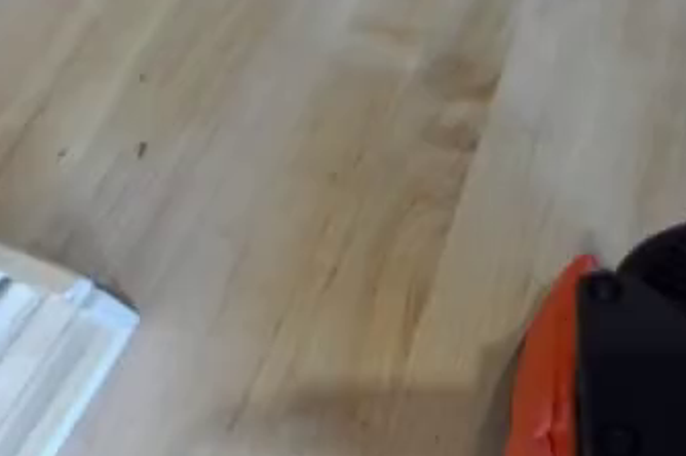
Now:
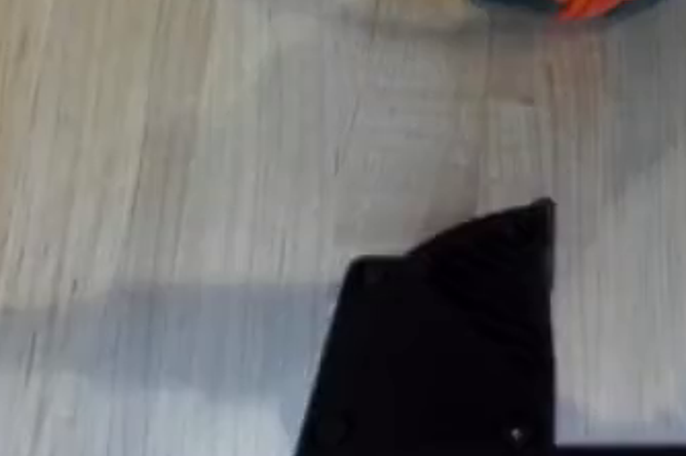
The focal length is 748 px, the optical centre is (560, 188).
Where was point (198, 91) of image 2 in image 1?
out of view
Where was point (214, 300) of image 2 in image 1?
out of view
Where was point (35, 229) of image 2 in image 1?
out of view
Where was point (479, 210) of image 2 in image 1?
out of view
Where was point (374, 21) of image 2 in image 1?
out of view
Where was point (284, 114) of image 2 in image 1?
out of view
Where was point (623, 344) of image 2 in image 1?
out of view
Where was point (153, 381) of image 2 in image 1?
out of view
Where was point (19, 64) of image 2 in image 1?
out of view
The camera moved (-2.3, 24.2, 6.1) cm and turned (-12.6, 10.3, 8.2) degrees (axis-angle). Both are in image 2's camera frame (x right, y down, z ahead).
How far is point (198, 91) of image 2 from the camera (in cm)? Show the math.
Match in image 1: out of view, so can't triangulate
Estimated depth: about 24.0 cm
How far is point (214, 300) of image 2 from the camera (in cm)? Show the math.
Match in image 1: out of view, so can't triangulate
Estimated depth: about 22.8 cm
